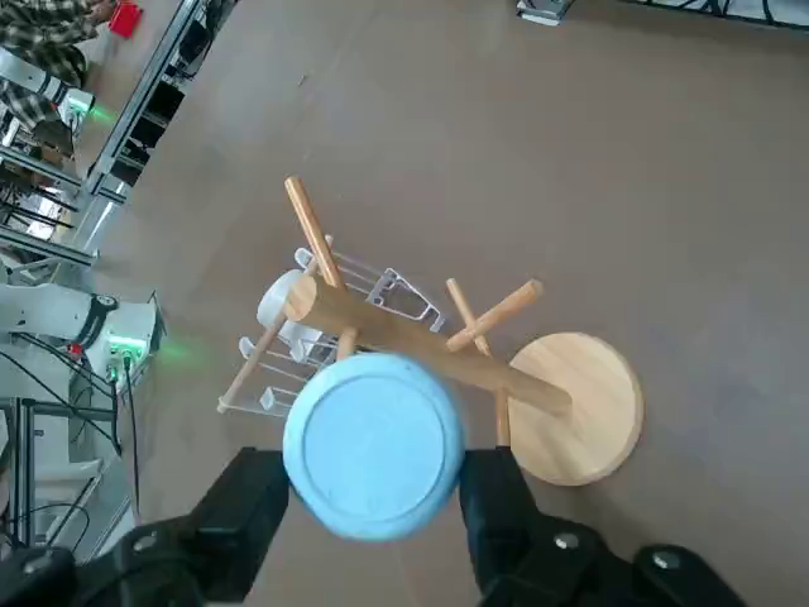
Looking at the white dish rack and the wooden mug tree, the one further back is the white dish rack.
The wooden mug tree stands 0.342 m high.
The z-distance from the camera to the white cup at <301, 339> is 0.570 m.
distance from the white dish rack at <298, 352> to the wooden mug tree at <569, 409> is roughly 0.298 m
